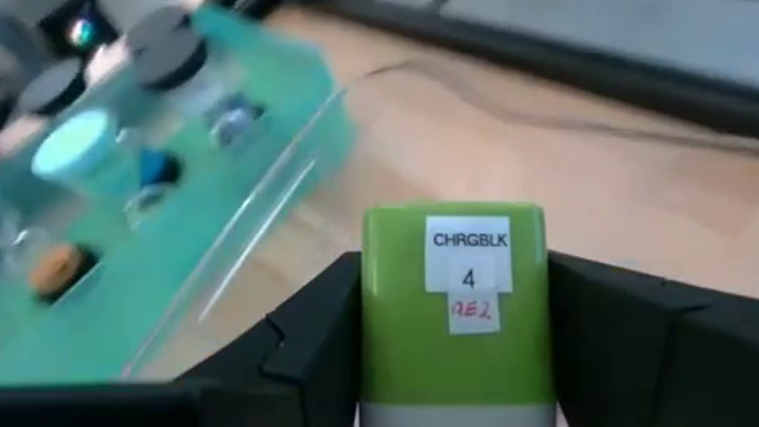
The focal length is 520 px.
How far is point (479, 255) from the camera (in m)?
0.09
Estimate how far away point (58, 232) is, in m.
0.40
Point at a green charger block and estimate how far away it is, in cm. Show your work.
Position in the image: (456, 332)
Endpoints: (363, 327), (548, 327)
Apparent span = 548 - 363 = 185 px
Real span ≈ 3.0 cm
Distance from the camera = focal length · real span / apparent span = 520 · 3.0 / 185 = 8.4 cm
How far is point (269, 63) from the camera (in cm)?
37.6
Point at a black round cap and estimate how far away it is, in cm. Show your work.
Position in the image: (166, 66)
Endpoints: (138, 83), (205, 41)
Apparent span = √((205 - 138)² + (83 - 41)²) = 79 px
Real span ≈ 4.3 cm
Distance from the camera = focal length · real span / apparent span = 520 · 4.3 / 79 = 28.3 cm
